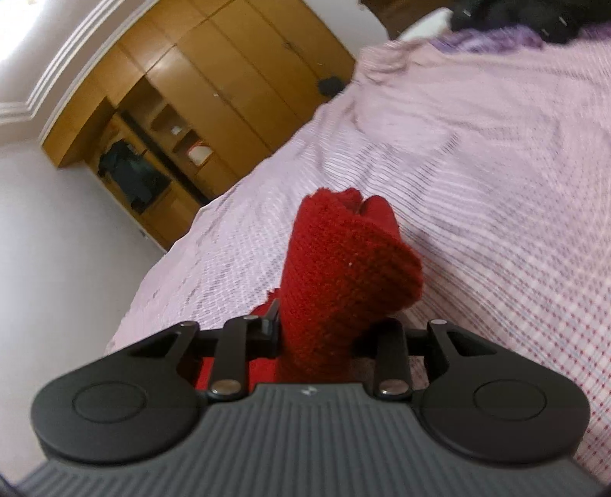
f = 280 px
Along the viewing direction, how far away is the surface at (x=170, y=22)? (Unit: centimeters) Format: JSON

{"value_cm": 185.0}

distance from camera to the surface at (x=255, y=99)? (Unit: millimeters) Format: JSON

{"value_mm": 2285}

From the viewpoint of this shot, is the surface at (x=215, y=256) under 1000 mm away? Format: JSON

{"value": true}

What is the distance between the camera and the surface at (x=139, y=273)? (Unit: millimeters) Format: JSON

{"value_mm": 2693}

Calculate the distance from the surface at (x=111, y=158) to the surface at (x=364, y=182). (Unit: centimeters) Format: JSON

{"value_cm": 321.2}

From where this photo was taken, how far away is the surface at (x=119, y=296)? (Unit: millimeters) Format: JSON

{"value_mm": 2245}

